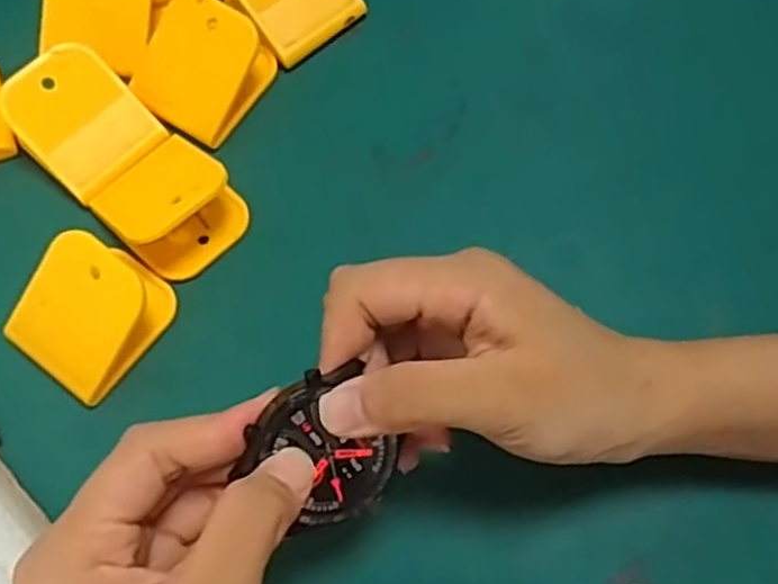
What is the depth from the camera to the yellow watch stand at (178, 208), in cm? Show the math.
Edge pixels: (135, 162), (220, 256)
Actual size across the line of sight ~ 5.2 cm
Apparent size = sqrt((220 - 135)**2 + (256 - 162)**2) = 127 px
Focal length ~ 800 px
Distance = focal length * actual size / apparent size = 800 * 5.2 / 127 = 32.8 cm
